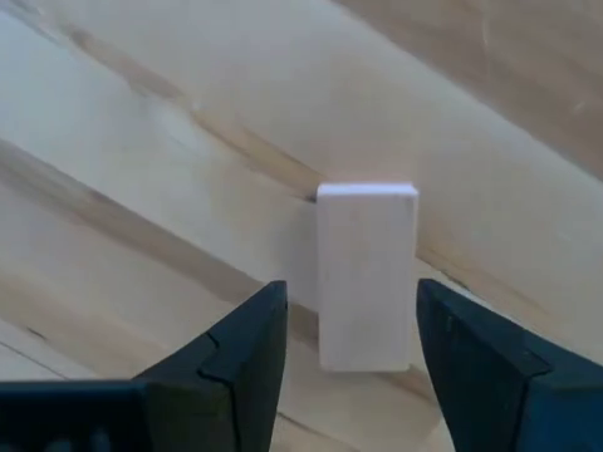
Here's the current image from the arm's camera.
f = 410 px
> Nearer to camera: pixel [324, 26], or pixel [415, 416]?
pixel [324, 26]
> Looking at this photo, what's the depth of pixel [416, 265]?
5.9 inches
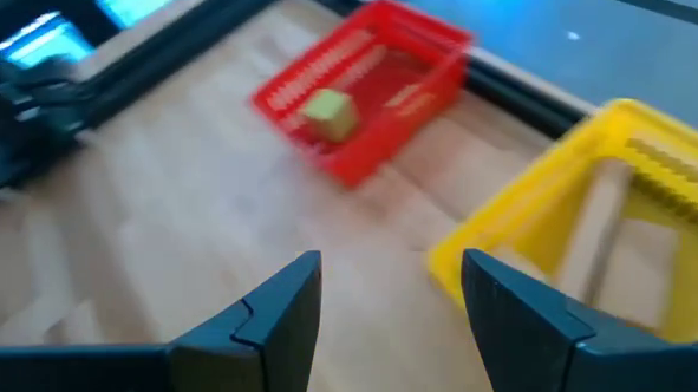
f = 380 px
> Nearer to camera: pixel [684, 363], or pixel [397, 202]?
pixel [684, 363]
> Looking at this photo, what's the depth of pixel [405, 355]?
9.2 inches
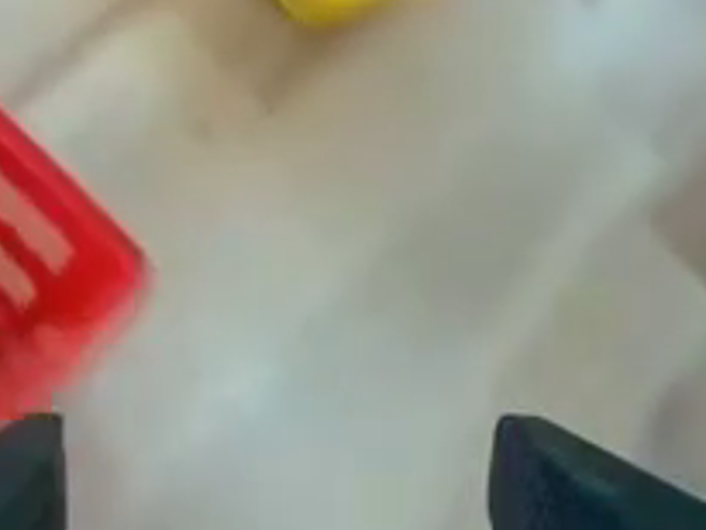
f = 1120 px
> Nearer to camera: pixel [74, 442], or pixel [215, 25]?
pixel [74, 442]
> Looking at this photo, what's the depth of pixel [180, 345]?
10.8 inches
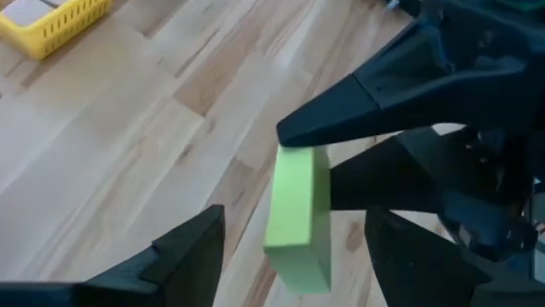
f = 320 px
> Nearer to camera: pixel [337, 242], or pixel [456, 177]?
pixel [456, 177]
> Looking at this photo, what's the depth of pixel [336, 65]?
16.9 inches
